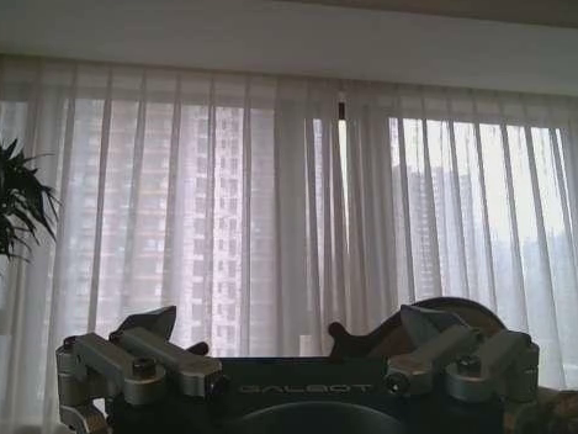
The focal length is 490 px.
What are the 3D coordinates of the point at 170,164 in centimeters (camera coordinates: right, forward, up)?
(-63.1, 255.9, 28.1)

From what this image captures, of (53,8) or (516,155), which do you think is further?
(516,155)

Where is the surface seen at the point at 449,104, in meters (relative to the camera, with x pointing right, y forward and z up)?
(0.976, 2.989, 0.691)

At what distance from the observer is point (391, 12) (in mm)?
2005

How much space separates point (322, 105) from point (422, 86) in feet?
2.158

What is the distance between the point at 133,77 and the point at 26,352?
1.513 meters

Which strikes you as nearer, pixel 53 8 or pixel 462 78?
pixel 53 8

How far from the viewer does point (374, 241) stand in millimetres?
2733

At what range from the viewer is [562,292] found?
9.463ft

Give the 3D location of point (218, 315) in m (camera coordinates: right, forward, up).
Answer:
(-0.357, 2.471, -0.496)

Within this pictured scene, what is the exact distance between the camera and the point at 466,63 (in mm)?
2512

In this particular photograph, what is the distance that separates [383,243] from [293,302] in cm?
61.3

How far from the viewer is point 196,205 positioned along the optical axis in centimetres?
254.8

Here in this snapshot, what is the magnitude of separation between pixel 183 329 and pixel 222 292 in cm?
26.7

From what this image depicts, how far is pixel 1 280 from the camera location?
7.624 ft

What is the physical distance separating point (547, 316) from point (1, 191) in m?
2.810

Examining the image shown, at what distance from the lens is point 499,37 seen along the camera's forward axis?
7.278 ft

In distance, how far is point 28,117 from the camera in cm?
247.1

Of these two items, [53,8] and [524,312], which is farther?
[524,312]

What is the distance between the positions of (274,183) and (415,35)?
1.022 metres

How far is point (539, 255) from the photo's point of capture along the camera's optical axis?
2.898m
